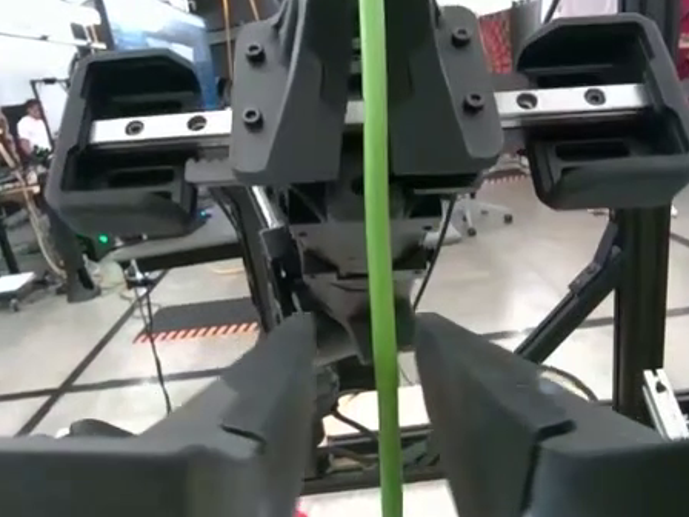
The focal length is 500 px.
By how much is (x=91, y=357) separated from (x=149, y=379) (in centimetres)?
57.7

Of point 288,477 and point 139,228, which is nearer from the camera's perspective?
point 288,477

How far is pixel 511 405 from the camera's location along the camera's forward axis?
68 millimetres

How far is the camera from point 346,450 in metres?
0.59

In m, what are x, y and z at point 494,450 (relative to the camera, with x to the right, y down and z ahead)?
(0.022, 0.028, 0.073)

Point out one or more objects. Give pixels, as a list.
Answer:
- upright thin green stem (374,206)

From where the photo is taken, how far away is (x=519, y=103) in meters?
0.16

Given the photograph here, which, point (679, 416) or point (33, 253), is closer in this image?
point (679, 416)

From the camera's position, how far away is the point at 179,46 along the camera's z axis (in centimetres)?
126.9

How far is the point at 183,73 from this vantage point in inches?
6.57

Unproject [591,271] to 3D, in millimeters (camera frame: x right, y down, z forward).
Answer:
(237, 13, 490)

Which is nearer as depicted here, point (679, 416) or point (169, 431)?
point (169, 431)

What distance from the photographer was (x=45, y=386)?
263.9 centimetres

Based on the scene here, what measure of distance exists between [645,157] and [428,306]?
285.8cm

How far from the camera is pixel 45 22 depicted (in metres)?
4.68

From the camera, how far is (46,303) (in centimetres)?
380.7

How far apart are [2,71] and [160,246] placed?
16.337 feet

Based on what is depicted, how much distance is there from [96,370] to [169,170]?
297.6cm
